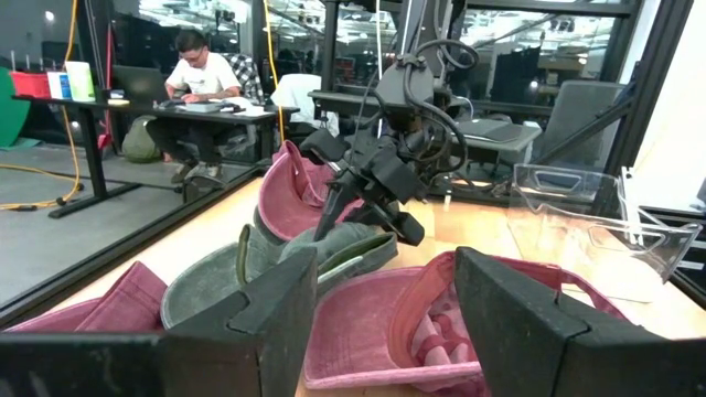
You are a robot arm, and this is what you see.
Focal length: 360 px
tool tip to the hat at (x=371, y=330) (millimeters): 261
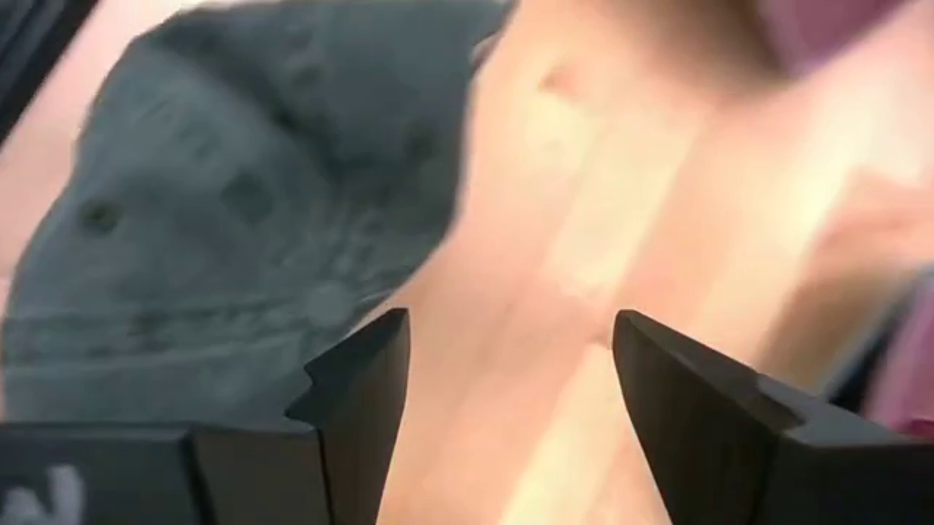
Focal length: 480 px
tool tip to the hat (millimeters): 91
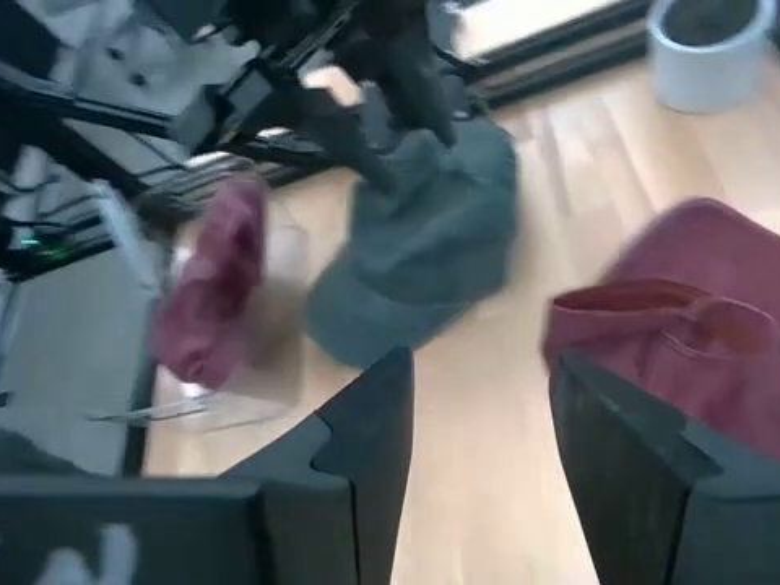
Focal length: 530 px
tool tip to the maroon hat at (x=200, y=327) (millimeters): 394
